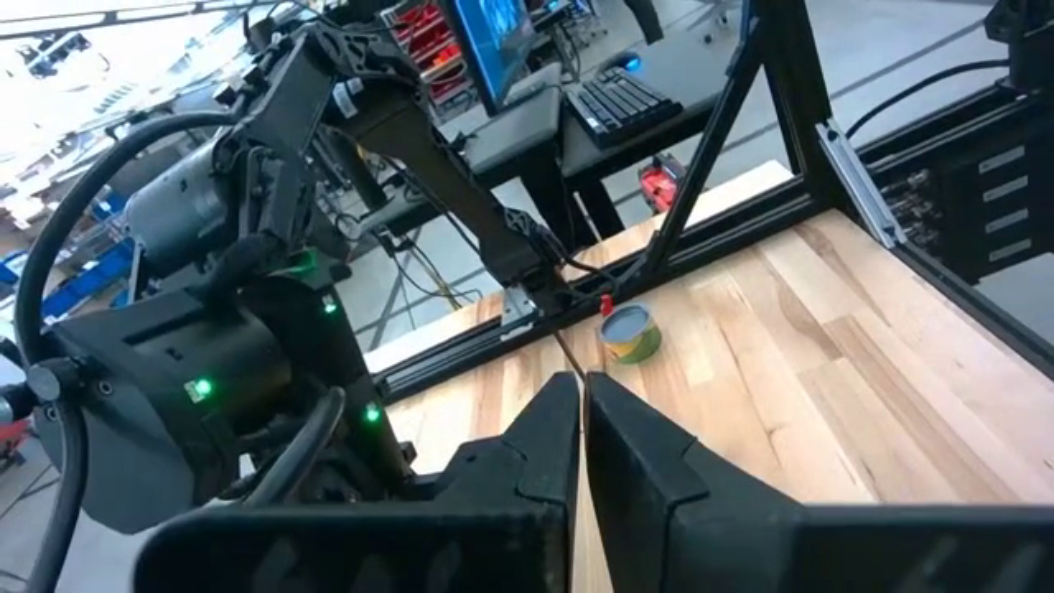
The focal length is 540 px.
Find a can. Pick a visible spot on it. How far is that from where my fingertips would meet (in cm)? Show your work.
Where the fingertips would meet: at (581, 395), depth ~ 11.0 cm
Can: at (631, 336), depth ~ 58.7 cm
Ahead = object depth - fingertip depth = 58.7 - 11.0 = 47.7 cm
Right of the fingertips ~ 9.9 cm
Down from the fingertips ~ 1.9 cm
Distance = sqrt(ahead**2 + right**2 + down**2) = sqrt(47.7**2 + 9.9**2 + 1.9**2) = 48.8 cm
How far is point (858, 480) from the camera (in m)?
0.378
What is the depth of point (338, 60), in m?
0.372
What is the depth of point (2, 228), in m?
4.507
